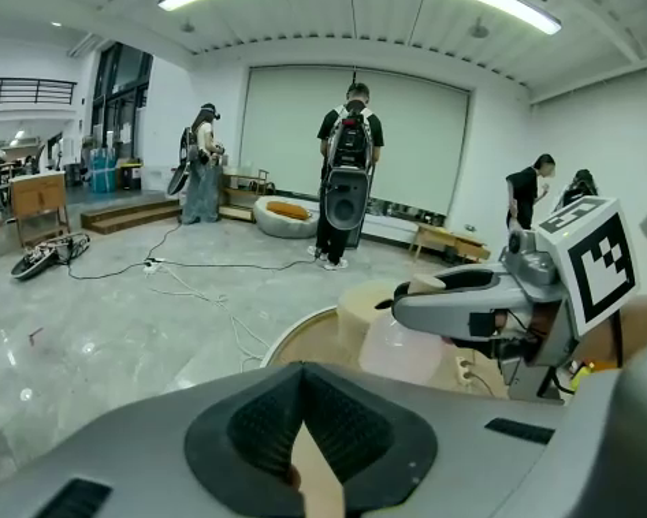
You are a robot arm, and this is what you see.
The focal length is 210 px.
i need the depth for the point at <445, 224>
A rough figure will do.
125in
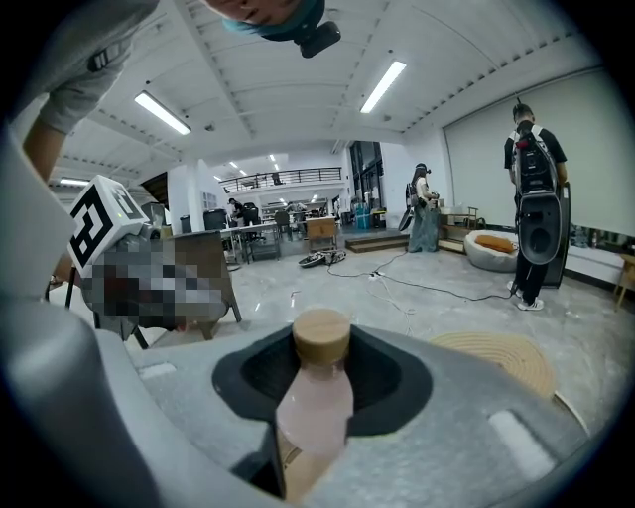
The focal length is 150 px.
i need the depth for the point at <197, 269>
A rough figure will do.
28in
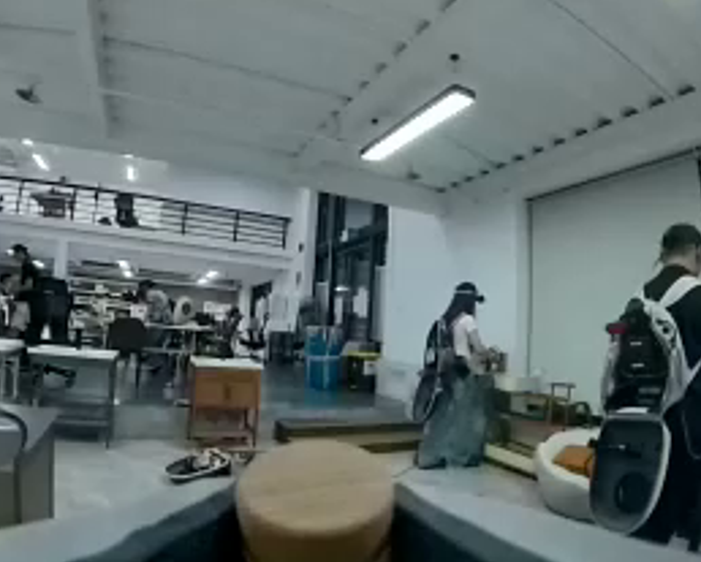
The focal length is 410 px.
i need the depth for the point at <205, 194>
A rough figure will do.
269in
